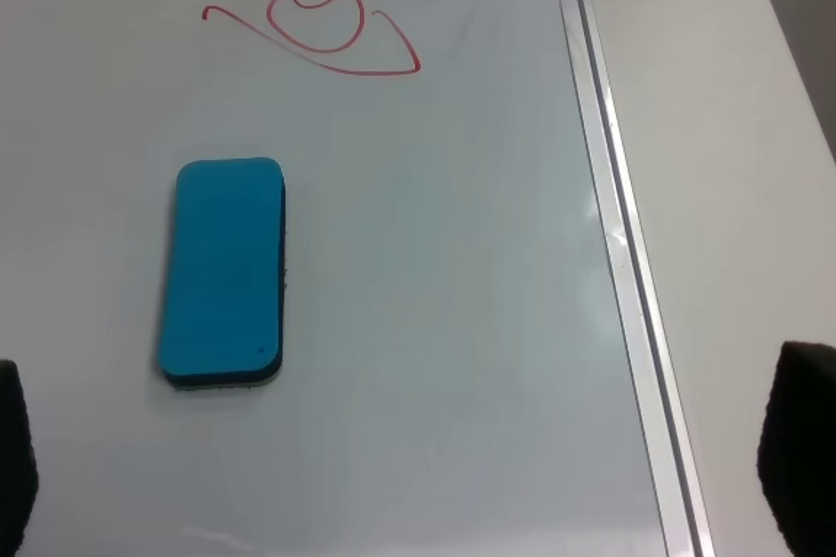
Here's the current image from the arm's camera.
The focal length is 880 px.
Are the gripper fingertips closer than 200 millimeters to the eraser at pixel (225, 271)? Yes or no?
No.
